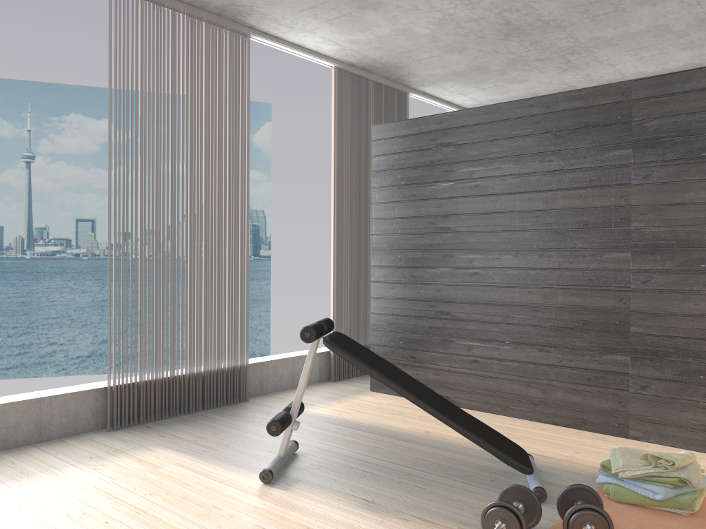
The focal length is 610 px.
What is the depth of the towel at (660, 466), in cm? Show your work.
Endpoints: (609, 458), (701, 472)
Real size ≈ 41.9 cm
Size in the image = sqrt((701 - 609)^2 + (472 - 458)^2) = 93 px
Depth = focal length * real size / size in the image = 610 * 41.9 / 93 = 274.8 cm
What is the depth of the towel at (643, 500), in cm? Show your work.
Endpoints: (603, 491), (705, 496)
Real size ≈ 46.6 cm
Size in the image = sqrt((705 - 603)^2 + (496 - 491)^2) = 102 px
Depth = focal length * real size / size in the image = 610 * 46.6 / 102 = 278.7 cm
